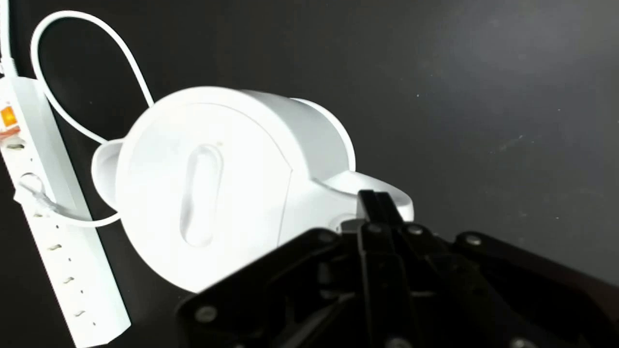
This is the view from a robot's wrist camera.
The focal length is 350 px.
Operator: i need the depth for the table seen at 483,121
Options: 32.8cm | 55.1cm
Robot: 32.8cm
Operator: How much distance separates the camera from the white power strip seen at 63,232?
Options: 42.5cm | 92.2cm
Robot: 42.5cm
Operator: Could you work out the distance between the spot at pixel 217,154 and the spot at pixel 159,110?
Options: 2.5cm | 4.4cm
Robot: 4.4cm
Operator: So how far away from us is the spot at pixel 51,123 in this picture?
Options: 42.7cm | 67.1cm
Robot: 42.7cm
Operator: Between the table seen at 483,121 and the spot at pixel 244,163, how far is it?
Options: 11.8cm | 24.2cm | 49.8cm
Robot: 24.2cm
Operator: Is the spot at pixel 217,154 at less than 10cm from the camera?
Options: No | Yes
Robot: No
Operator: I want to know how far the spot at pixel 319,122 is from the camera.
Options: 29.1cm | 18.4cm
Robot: 29.1cm
